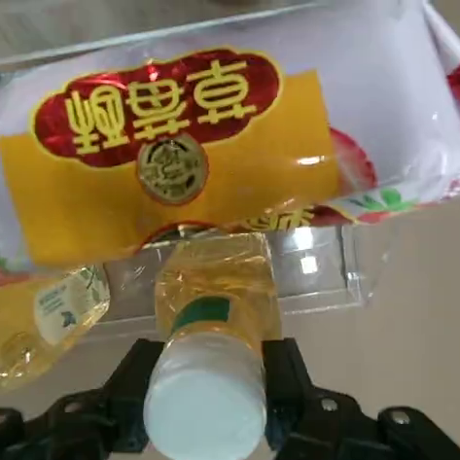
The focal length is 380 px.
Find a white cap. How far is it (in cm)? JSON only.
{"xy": [205, 413], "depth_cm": 10.4}
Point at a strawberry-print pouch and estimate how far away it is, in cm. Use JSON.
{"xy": [316, 116], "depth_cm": 9.0}
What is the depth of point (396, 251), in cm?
27.1
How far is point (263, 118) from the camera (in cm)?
9.1
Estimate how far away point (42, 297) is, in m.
0.20
